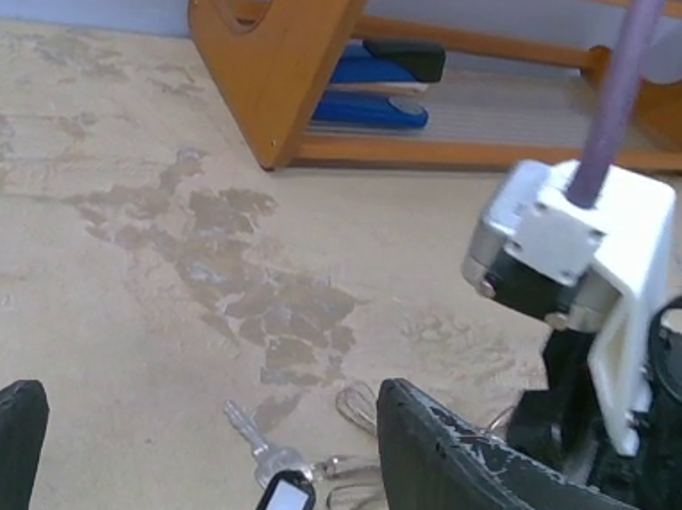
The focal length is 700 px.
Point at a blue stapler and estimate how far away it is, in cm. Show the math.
Position in the image: (372, 63)
Opposite edges: (377, 127), (380, 39)
Size in pixels = √((380 - 377)² + (127 - 39)²) = 88 px
True size ≈ 6.3 cm
Depth = focal length · true size / size in pixels = 700 · 6.3 / 88 = 50.1 cm
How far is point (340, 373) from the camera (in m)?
0.366
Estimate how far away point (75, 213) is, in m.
0.380
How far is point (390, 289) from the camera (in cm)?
42.4
